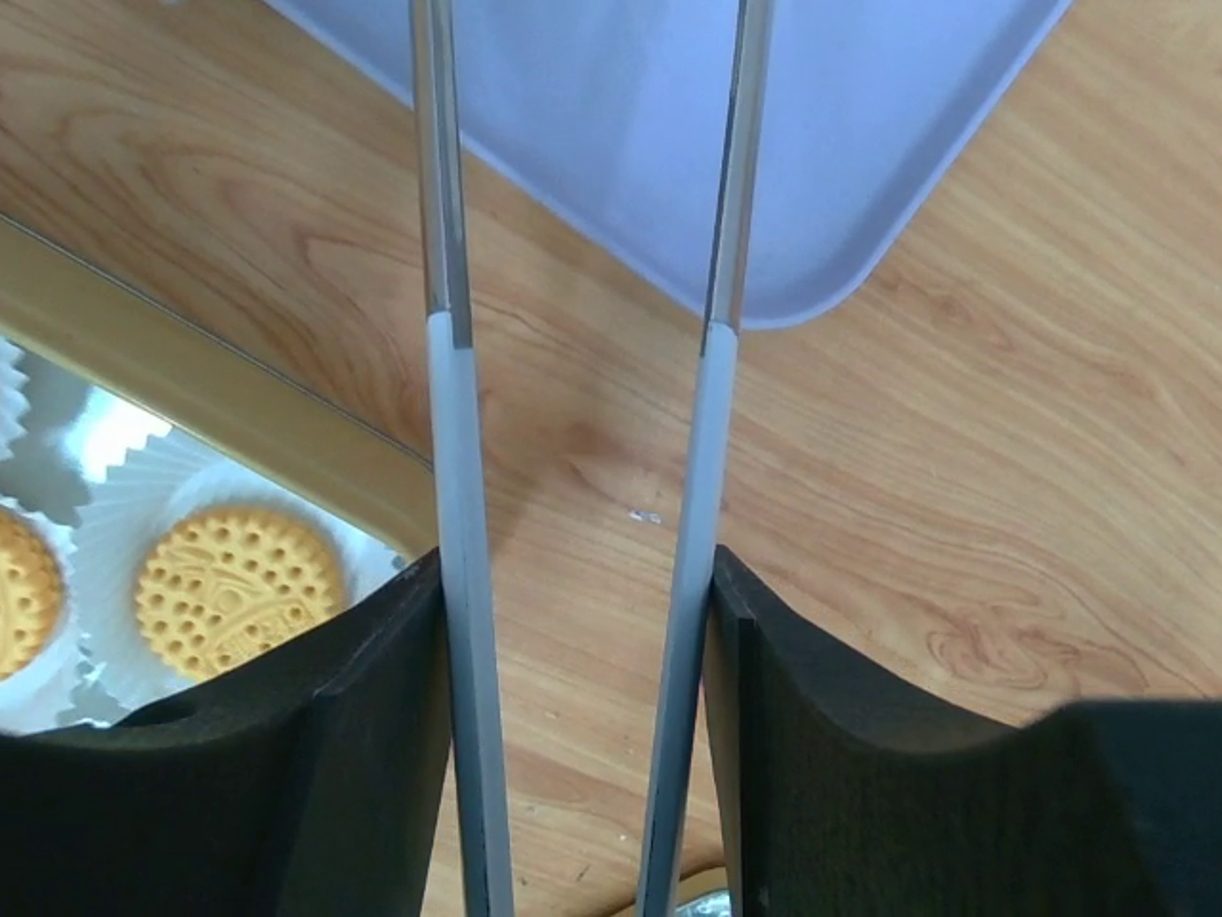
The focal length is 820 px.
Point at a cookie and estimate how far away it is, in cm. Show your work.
Location: (237, 583)
Edge pixels: (140, 627), (321, 536)
Size in the image = √((321 − 140)² + (627 − 536)²) = 203 px
Real size ≈ 4.9 cm
Depth = focal length × real size ÷ size in the image = 820 × 4.9 ÷ 203 = 19.8 cm
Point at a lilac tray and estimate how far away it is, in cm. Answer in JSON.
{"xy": [590, 75], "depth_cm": 19.2}
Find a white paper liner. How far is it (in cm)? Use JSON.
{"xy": [18, 705], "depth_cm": 20.2}
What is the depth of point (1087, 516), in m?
0.246
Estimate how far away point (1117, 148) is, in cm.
21.7
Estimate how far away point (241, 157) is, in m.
0.189
